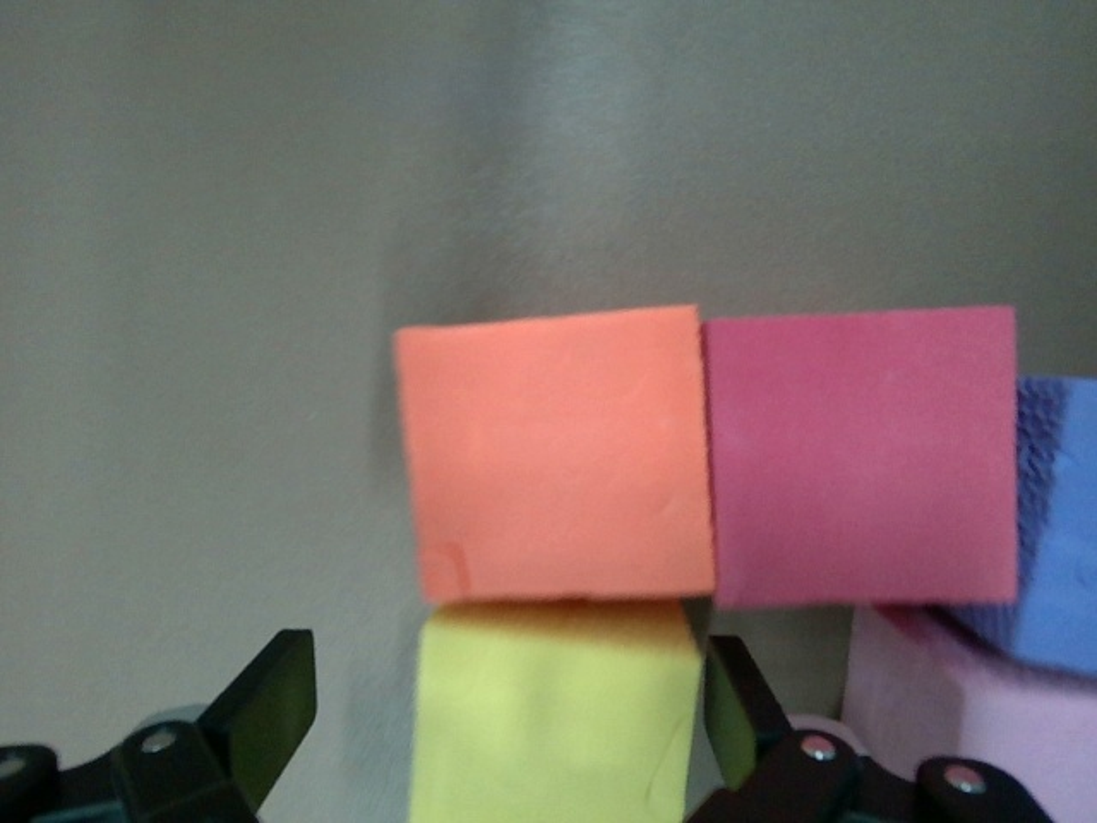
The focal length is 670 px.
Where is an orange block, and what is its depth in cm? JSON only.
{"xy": [557, 444], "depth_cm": 13.7}
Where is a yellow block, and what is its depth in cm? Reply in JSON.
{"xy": [554, 719], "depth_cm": 13.9}
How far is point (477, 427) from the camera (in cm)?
13.8
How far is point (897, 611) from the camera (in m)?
0.168
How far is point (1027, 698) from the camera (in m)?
0.132
